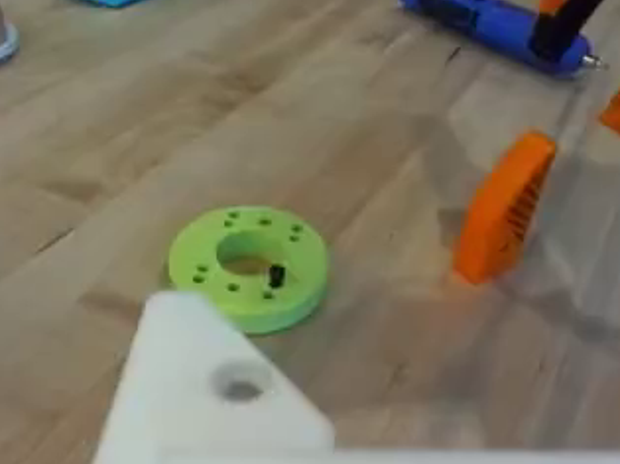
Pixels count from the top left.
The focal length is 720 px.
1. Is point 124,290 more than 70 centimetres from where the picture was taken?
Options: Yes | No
No
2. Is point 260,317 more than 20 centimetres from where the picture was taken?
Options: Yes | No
Yes
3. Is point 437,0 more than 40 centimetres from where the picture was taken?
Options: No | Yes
Yes
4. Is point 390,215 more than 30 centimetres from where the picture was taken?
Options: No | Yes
Yes
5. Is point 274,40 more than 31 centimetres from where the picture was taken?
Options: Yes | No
Yes
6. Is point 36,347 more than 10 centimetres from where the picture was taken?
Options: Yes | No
Yes
